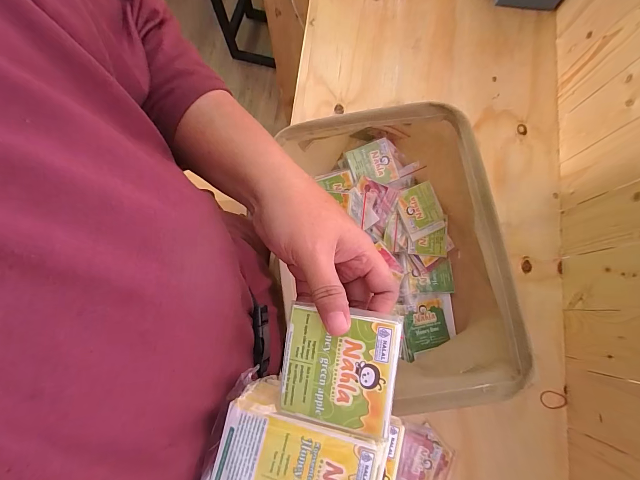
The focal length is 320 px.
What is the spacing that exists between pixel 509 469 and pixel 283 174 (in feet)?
1.859

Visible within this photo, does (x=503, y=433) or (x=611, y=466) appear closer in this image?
(x=611, y=466)

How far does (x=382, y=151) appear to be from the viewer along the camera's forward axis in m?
0.489

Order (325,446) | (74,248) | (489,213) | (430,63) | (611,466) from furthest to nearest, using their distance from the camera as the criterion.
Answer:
1. (430,63)
2. (611,466)
3. (489,213)
4. (325,446)
5. (74,248)

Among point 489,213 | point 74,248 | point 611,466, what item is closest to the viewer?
point 74,248

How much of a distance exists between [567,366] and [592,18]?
56.7cm

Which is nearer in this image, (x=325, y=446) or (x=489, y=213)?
(x=325, y=446)

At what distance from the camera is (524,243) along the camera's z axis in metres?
0.539

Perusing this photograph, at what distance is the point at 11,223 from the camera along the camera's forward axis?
0.108 meters

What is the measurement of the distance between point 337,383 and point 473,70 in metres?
0.638

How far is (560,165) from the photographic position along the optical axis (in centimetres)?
56.7

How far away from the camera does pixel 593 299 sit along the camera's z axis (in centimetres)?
46.7

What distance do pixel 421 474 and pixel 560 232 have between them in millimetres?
444

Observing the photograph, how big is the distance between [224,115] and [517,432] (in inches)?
23.38

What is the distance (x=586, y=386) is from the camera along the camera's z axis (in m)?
0.464

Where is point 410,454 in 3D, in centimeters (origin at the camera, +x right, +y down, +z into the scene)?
(13.3, 31.4, 47.0)

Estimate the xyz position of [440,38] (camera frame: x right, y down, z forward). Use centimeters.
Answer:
(23.3, -38.9, 61.8)

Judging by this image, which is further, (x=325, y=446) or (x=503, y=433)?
(x=503, y=433)

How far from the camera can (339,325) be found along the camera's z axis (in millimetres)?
186

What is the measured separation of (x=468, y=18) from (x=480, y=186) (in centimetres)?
45.4

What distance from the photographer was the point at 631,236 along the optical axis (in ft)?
1.388

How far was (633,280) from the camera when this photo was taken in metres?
0.414

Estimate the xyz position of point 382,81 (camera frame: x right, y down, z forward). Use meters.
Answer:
(0.120, -0.304, 0.617)
